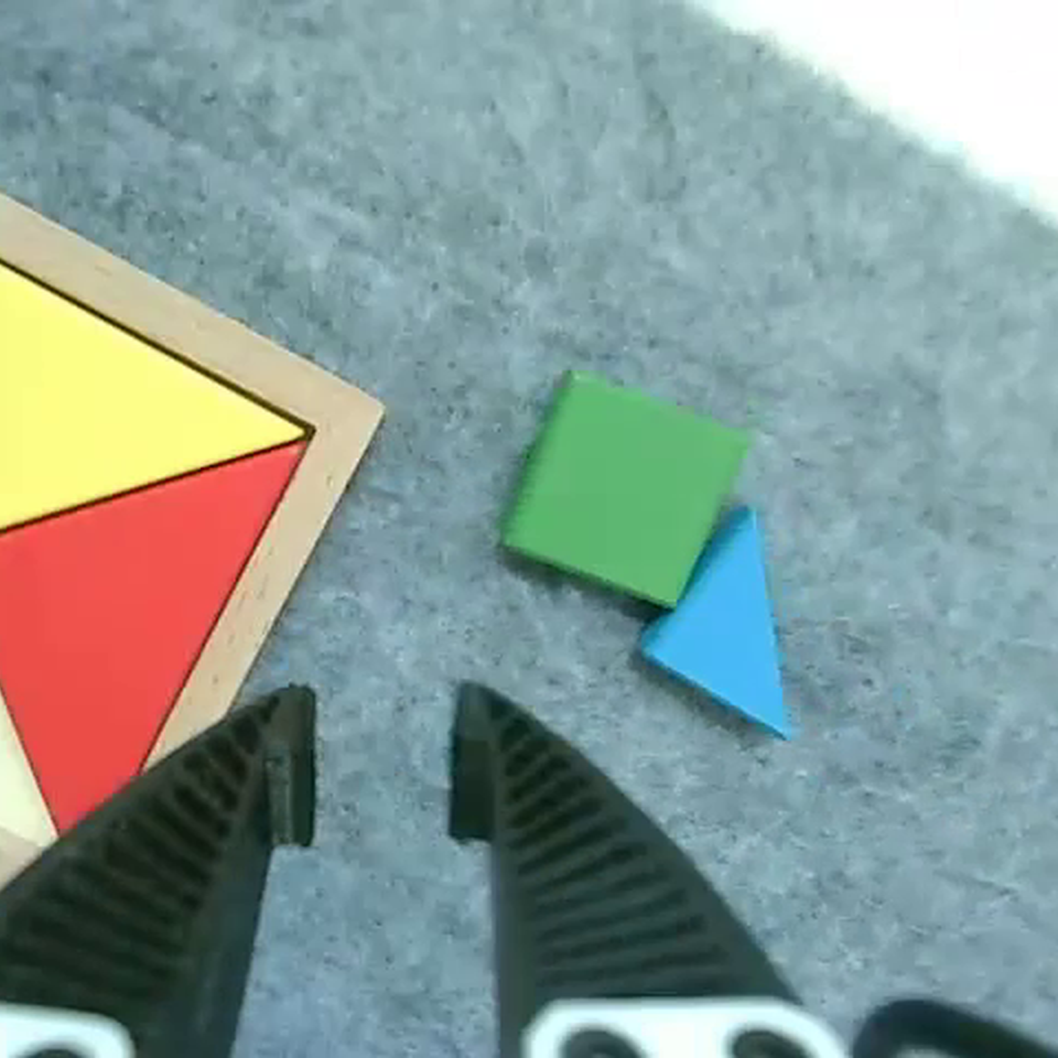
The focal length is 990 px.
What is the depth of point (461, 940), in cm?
20.6
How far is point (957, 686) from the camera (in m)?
0.198
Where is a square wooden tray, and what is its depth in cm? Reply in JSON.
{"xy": [95, 283], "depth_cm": 17.4}
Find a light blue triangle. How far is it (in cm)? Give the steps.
Pixel: (724, 631)
Endpoints: (642, 639), (773, 620)
Apparent size = √((773 − 642)² + (639 − 620)²) = 132 px
Actual size ≈ 2.4 cm
Distance = focal length × actual size ÷ apparent size = 990 × 2.4 ÷ 132 = 18.0 cm
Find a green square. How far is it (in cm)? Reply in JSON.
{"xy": [622, 488], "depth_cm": 17.9}
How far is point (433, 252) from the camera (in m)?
0.183
